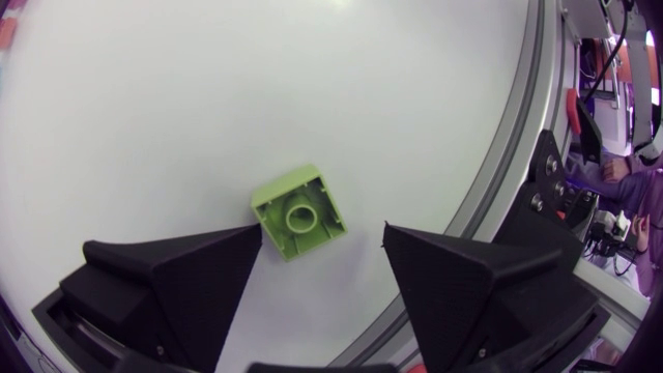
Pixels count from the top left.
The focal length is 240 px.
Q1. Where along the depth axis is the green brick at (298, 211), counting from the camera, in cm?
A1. Roughly 10.5 centimetres

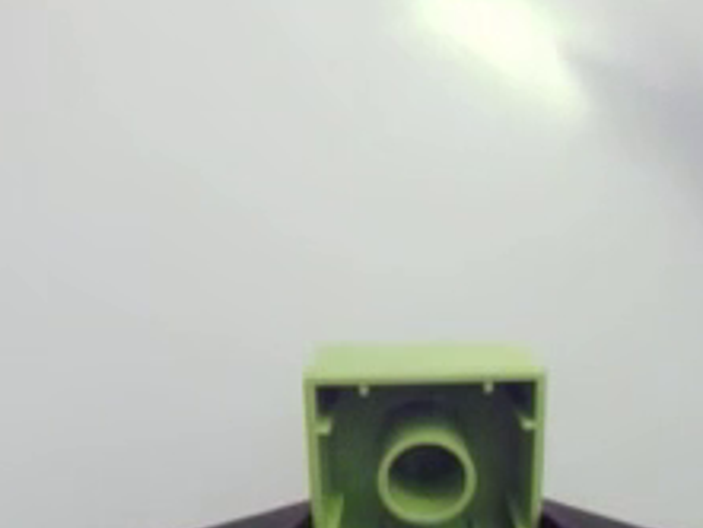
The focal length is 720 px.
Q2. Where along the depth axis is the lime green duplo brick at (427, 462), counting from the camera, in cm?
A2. Roughly 10.3 centimetres

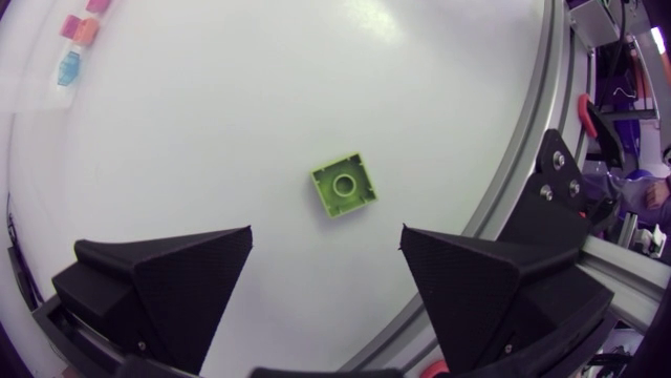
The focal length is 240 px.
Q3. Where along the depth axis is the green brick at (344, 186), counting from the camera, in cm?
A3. Roughly 14.4 centimetres

